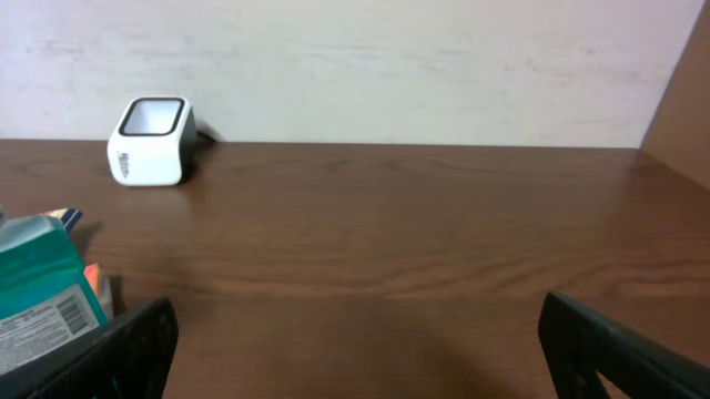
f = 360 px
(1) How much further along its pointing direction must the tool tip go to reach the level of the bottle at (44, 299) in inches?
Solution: approx. 3.1 inches
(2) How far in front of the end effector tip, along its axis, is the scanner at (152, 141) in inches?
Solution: approx. 13.7 inches
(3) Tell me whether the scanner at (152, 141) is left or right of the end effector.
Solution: left
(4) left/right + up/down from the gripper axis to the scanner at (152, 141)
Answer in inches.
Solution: 9.6 inches left, then 1.8 inches down
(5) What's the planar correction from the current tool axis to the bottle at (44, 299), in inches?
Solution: 6.6 inches left, then 2.3 inches down
